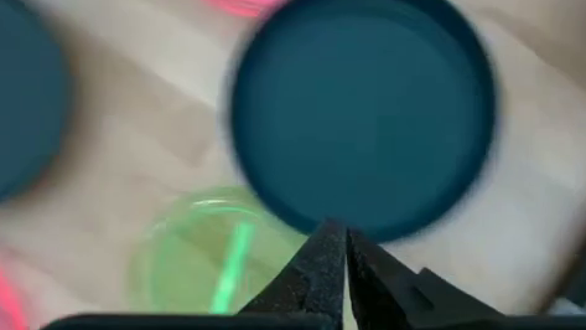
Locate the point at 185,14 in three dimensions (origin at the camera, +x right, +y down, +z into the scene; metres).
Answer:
(-0.087, -0.121, 0.323)

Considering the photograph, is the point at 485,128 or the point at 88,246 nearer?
the point at 485,128

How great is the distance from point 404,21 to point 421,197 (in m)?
0.134

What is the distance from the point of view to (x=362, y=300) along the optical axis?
8.4 centimetres

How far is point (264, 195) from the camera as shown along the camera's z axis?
302 mm

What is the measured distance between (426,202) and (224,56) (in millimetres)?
195

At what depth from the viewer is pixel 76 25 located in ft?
1.072

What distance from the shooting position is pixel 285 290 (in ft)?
0.216

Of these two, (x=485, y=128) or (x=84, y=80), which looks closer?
(x=485, y=128)

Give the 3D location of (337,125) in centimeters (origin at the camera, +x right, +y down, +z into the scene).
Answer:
(3.4, -3.0, 30.9)

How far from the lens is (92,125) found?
12.81 inches

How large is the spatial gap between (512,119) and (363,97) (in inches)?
4.68

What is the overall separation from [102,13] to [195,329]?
35.3 cm

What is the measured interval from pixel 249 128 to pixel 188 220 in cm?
8.9

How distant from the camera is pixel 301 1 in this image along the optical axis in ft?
0.983

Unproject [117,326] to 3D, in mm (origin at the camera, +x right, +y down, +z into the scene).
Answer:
(-16, 14, 36)

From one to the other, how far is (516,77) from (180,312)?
1.063ft

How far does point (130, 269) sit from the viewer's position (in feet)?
1.060

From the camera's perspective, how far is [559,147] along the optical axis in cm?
30.8

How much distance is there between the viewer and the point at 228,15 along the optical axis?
0.321 meters
